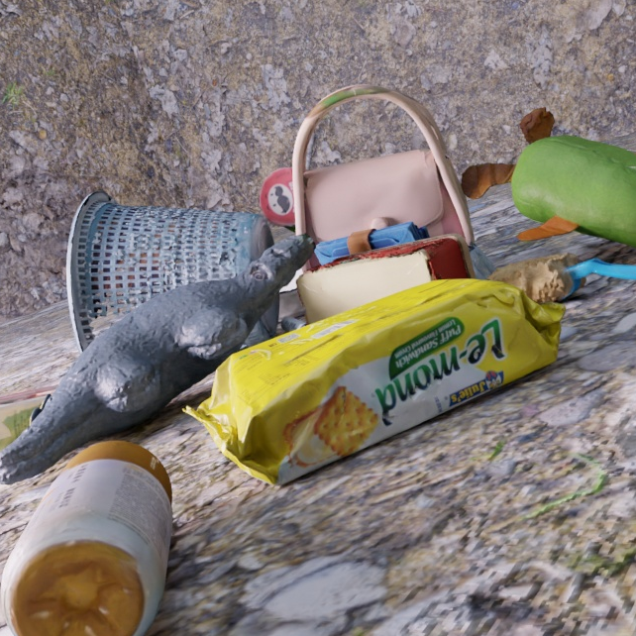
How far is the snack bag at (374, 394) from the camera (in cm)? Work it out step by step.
Edge pixels: (222, 454), (562, 304)
Physical size ≈ 26.4 cm
Size in pixels = √((562 - 222)² + (454 - 304)²) = 372 px
Focal length ≈ 910 px
Depth = focal length · physical size / size in pixels = 910 · 26.4 / 372 = 64.6 cm
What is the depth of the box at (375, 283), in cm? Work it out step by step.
Edge pixels: (299, 298), (469, 249)
Physical size ≈ 16.5 cm
Size in pixels = √((469 - 299)² + (298 - 249)²) = 177 px
Depth = focal length · physical size / size in pixels = 910 · 16.5 / 177 = 84.8 cm
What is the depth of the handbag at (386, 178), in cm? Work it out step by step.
Edge pixels: (293, 197), (465, 197)
Physical size ≈ 18.5 cm
Size in pixels = 465 - 293 = 172 px
Depth = focal length · physical size / size in pixels = 910 · 18.5 / 172 = 97.9 cm
